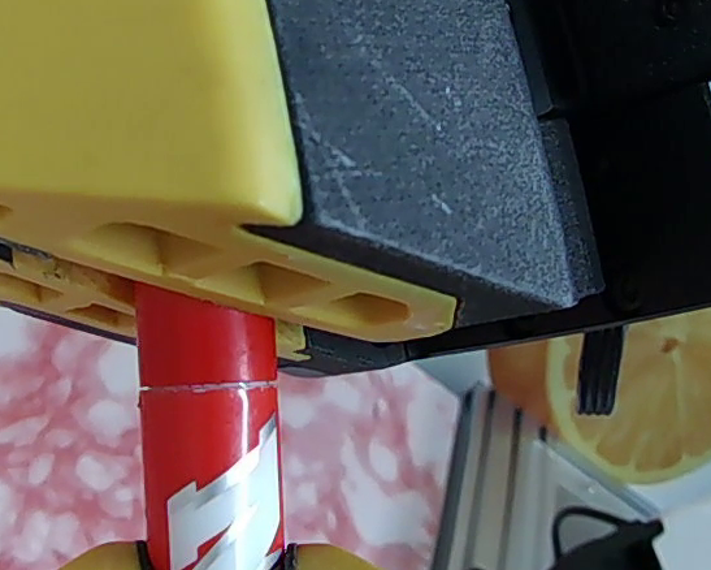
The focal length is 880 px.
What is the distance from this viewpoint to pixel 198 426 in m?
0.08

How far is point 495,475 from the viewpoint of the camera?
65.0cm

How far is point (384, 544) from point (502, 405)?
0.24 m

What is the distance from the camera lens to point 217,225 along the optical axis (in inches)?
2.56

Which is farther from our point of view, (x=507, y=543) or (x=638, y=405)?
(x=638, y=405)

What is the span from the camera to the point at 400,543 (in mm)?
534

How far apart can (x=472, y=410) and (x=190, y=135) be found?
25.72 inches

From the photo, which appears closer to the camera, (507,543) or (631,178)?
(631,178)

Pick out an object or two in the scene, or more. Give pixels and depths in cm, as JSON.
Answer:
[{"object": "red pen", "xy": [211, 486], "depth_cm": 8.3}]

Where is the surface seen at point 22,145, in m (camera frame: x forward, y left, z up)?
(0.062, 0.025, 0.010)

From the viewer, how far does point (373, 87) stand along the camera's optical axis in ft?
0.23

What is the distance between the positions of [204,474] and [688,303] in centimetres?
5.6

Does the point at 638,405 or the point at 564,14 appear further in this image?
the point at 638,405

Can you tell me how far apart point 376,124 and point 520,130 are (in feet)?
0.06

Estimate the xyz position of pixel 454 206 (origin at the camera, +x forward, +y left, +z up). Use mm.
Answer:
(74, -8, 6)

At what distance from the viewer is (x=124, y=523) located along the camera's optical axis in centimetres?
41.6

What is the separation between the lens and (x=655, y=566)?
39.2cm

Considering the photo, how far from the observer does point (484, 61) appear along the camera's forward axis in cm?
8.0
